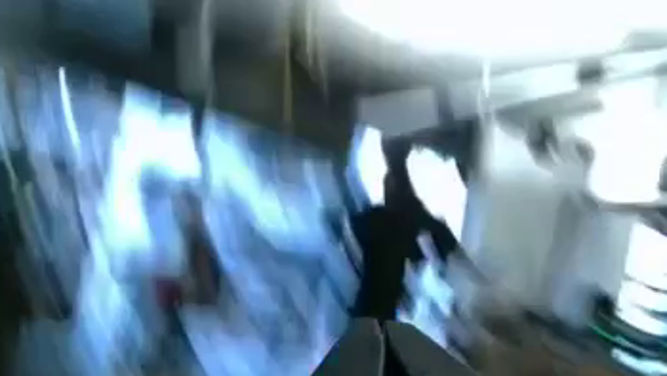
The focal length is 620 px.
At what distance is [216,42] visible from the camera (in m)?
3.030

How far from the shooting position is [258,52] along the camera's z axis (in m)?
3.159

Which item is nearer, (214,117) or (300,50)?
(214,117)

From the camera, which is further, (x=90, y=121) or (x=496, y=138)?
(x=496, y=138)

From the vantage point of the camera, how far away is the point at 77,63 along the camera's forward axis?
2.632m

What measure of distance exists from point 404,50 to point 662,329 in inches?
88.78

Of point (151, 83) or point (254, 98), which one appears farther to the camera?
point (254, 98)

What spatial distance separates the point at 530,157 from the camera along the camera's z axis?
3.848 meters

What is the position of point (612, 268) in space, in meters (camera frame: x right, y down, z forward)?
(1.717, 0.494, 3.777)

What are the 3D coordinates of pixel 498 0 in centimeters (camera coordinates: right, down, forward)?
(85.8, -96.6, 333.4)

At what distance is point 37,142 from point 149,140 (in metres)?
0.476

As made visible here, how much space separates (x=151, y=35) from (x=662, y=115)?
289.6 centimetres

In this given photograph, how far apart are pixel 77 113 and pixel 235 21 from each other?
888 millimetres

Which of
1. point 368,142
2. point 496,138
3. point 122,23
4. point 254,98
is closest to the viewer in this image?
point 122,23

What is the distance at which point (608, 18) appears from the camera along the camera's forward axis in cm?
333.2

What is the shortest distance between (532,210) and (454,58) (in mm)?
1052

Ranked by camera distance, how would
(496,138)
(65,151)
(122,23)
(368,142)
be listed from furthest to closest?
(496,138)
(368,142)
(122,23)
(65,151)

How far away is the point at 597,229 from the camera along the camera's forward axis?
3834 mm

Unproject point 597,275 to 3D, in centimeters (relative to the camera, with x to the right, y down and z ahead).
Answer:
(161.3, 53.7, 375.1)

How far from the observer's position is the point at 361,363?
0.085m

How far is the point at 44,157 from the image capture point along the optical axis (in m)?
2.460

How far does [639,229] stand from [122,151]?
3.118 metres

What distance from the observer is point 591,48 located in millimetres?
3417
